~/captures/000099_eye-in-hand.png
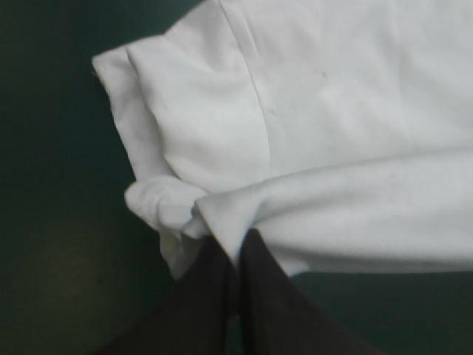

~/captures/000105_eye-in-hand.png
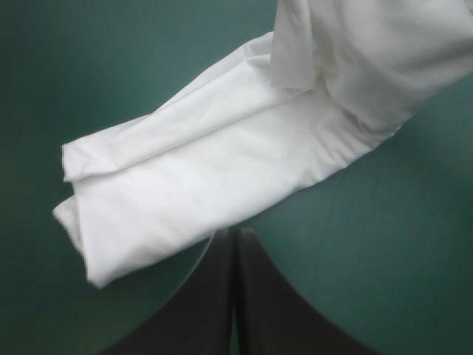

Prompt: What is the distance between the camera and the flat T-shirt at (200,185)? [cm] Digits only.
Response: 34.0

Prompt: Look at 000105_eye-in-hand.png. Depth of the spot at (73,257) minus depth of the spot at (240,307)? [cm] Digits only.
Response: 25.7

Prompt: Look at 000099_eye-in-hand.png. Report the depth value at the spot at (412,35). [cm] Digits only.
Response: 22.5

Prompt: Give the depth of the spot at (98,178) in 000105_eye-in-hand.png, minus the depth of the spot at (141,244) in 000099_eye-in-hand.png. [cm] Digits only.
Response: 10.1

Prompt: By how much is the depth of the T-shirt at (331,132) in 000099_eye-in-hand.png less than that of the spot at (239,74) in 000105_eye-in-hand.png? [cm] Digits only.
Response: 13.0

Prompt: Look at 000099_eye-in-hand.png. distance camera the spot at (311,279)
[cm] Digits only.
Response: 23.6

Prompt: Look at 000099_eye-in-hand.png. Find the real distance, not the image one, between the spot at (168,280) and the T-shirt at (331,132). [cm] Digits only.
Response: 13.9

